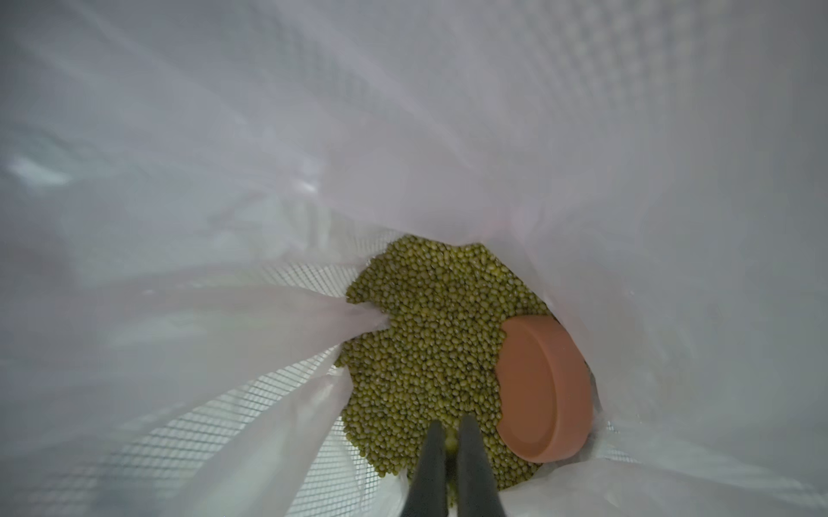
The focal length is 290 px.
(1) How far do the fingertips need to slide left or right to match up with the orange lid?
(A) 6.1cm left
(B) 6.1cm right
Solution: (B) 6.1cm right
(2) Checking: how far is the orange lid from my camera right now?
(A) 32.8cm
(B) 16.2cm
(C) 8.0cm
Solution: (B) 16.2cm
